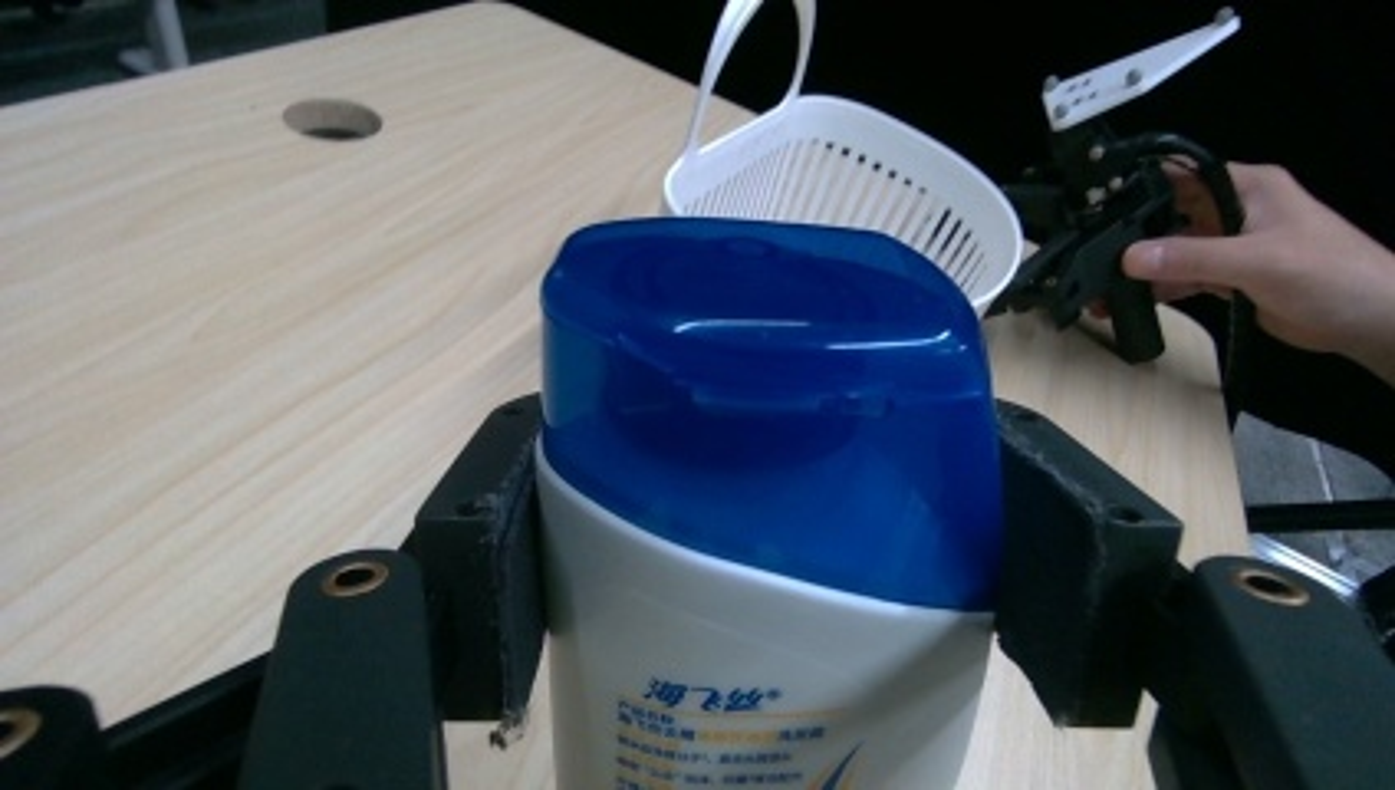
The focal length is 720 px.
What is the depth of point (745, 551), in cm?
7.1
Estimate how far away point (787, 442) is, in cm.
6.9
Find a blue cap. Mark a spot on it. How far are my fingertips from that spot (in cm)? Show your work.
Where the fingertips would meet: at (758, 442), depth: about 11.4 cm
Blue cap: at (774, 396), depth: about 6.8 cm
Ahead = object depth - fingertip depth = 6.8 - 11.4 = -4.6 cm
Right of the fingertips: about -0.2 cm
Down from the fingertips: about -0.7 cm
Distance = sqrt(ahead^2 + right^2 + down^2) = sqrt((-4.6)^2 + (-0.2)^2 + (-0.7)^2) = 4.7 cm
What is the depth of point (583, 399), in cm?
7.4
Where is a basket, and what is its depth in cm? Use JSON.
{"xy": [857, 182], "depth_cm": 32.6}
